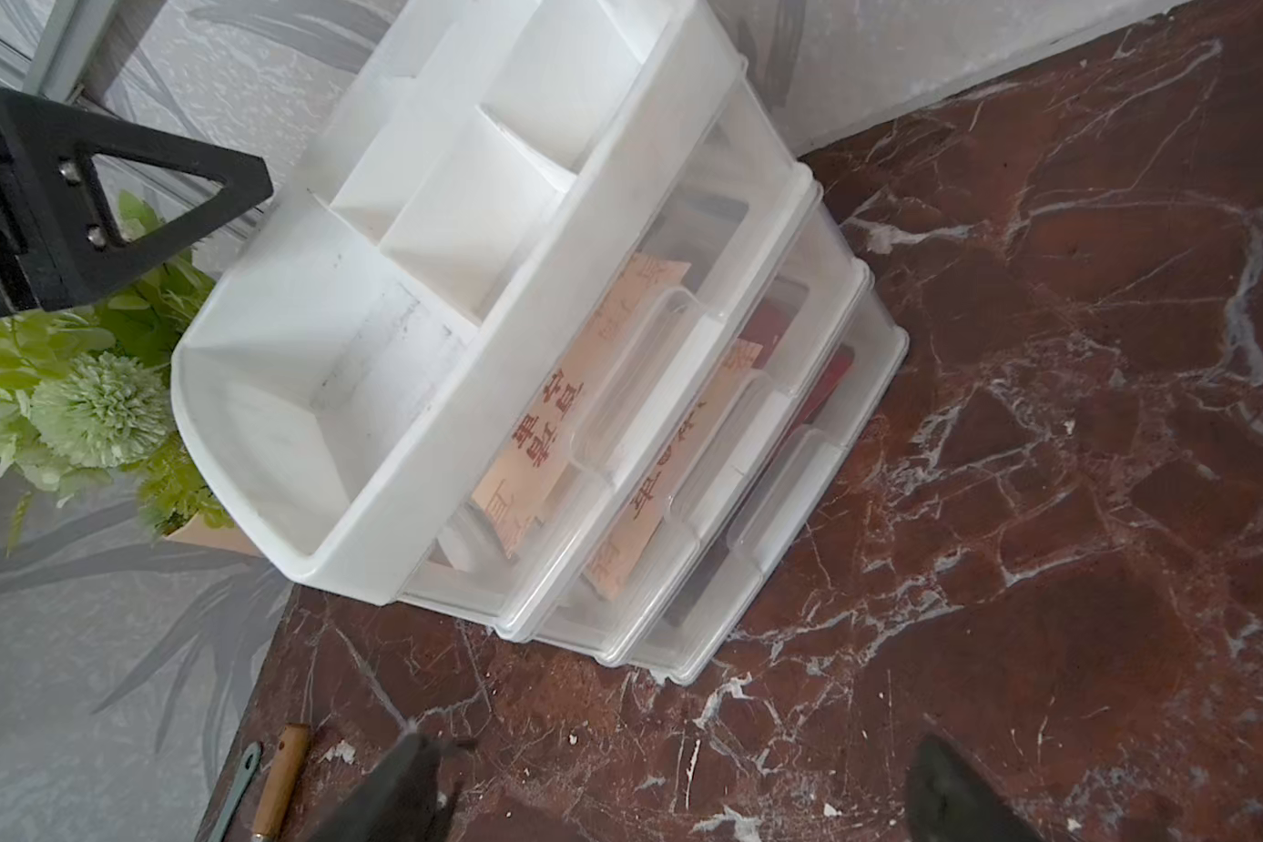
(1) would the white organiser located at column 549, row 130 be more than 500 mm across
Return a boolean.
Solution: False
(2) Estimate the actual length of the white organiser located at column 549, row 130. [mm] A rough figure will do.
Solution: 313 mm
